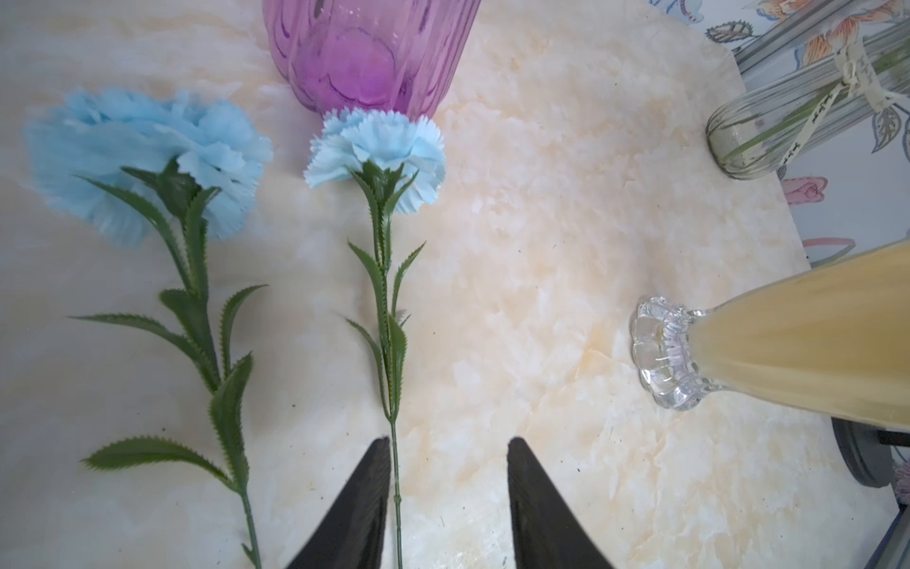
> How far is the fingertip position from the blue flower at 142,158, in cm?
The fingertips are 14.1 centimetres from the blue flower at 142,158.
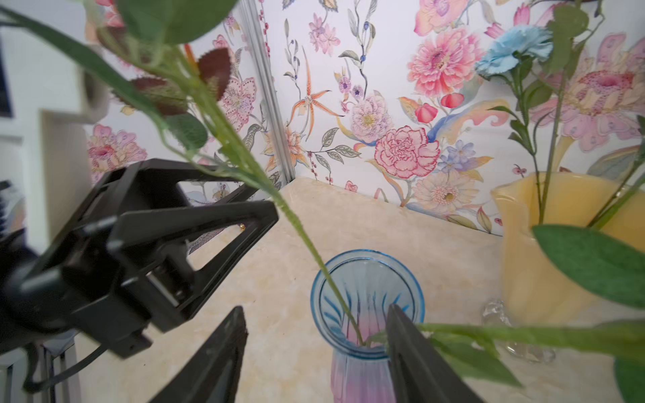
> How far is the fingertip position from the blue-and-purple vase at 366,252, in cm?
The fingertips are 14.9 centimetres from the blue-and-purple vase at 366,252.
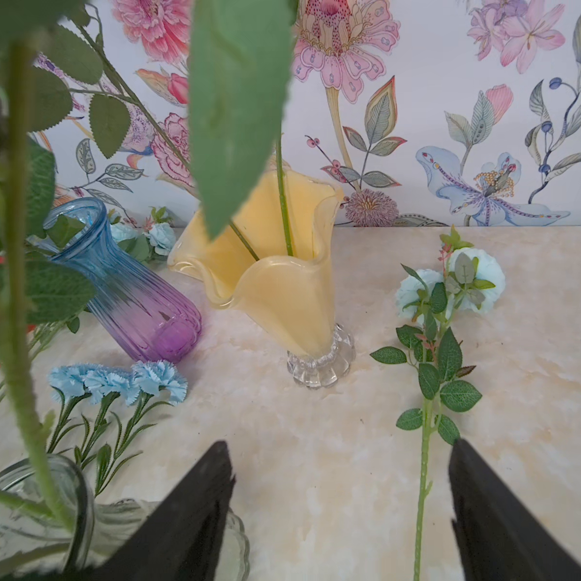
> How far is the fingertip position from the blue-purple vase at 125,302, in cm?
The fingertips are 40.5 centimetres from the blue-purple vase at 125,302.
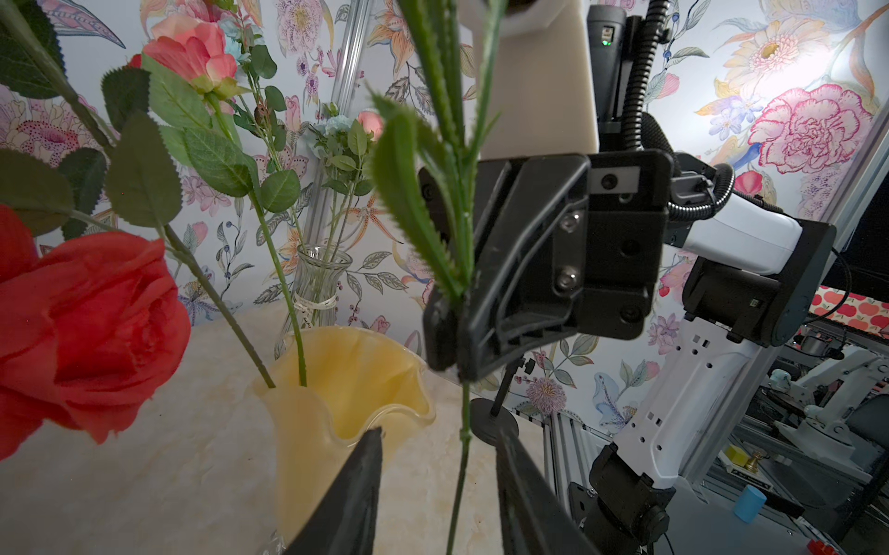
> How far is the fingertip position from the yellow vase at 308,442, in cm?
The fingertips are 17.0 centimetres from the yellow vase at 308,442.
